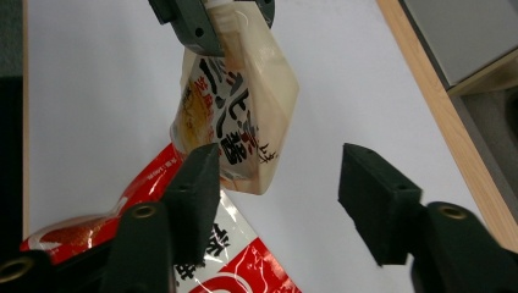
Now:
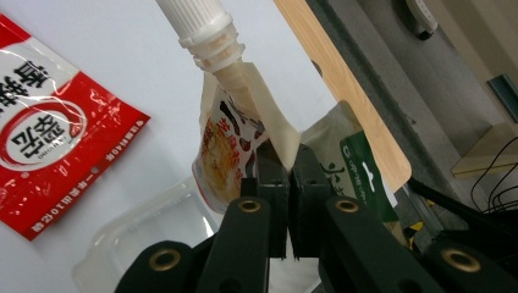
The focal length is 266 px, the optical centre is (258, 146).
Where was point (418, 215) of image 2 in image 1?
out of view
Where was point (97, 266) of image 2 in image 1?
out of view
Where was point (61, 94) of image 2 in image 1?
[235, 265]
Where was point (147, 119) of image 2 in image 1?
out of view
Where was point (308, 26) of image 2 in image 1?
[482, 188]
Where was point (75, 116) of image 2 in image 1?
out of view
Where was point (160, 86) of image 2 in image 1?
[333, 265]
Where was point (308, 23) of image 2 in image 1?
[482, 185]
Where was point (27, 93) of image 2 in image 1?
[204, 263]
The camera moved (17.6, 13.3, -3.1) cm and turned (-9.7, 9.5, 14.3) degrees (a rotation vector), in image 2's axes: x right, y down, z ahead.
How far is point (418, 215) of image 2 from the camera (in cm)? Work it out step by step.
Match in image 1: out of view, so can't triangulate
Depth by eye ≈ 139.0 cm
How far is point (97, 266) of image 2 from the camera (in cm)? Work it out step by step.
Match in image 1: out of view, so can't triangulate
Depth by eye ≈ 25.7 cm
